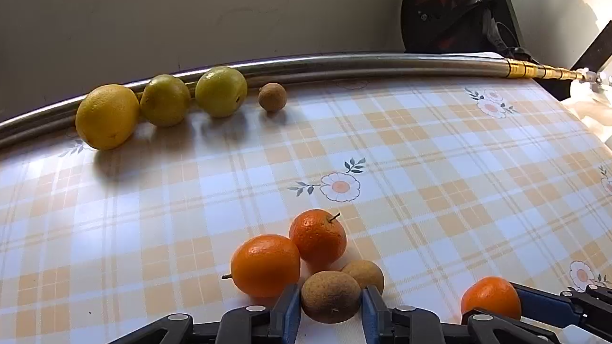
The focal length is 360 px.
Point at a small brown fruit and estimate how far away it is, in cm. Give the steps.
Pixel: (331, 295)
Edges: (328, 322), (333, 271)
Apparent size = √((333 - 328)² + (322 - 271)²) = 51 px
True size ≈ 2.1 cm
Depth = focal length · true size / apparent size = 360 · 2.1 / 51 = 14.8 cm
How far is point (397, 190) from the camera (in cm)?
27.4
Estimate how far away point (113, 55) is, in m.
1.06
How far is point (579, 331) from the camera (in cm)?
20.5
